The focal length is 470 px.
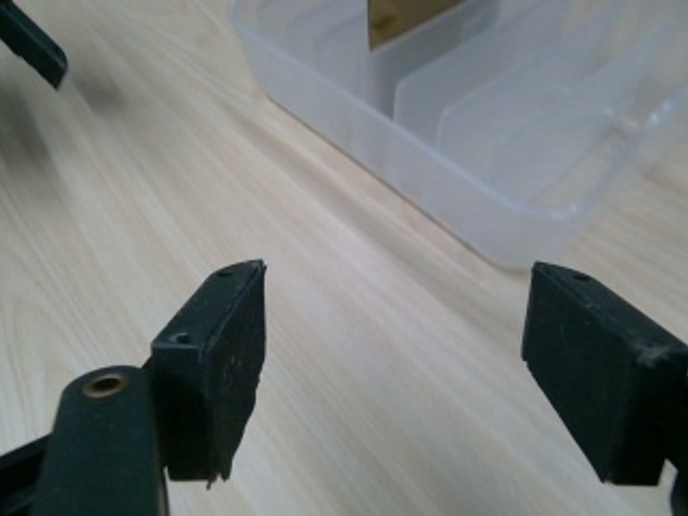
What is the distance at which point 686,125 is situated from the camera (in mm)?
242

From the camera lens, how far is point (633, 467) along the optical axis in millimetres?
71

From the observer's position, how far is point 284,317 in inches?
8.06

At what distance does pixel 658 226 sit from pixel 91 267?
0.899ft

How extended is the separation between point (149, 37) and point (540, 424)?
358mm

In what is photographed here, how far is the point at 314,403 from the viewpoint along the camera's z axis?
0.598 ft

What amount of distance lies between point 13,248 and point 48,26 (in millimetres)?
226

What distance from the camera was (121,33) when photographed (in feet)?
1.155

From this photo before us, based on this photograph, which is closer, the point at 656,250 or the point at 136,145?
the point at 656,250

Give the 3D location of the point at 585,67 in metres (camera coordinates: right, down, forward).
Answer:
(0.132, -0.104, 0.251)

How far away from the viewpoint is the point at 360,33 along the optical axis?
9.65 inches

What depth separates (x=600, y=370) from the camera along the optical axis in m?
0.075

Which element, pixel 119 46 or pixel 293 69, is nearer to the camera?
pixel 293 69

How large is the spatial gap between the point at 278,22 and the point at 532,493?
10.19 inches

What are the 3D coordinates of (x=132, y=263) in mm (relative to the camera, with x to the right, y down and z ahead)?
(-103, 3, 227)

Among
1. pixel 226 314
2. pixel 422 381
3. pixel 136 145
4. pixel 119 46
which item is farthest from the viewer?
pixel 119 46

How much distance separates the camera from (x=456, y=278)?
210 mm

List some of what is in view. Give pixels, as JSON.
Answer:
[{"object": "bag", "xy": [405, 18]}, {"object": "tub", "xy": [497, 138]}]
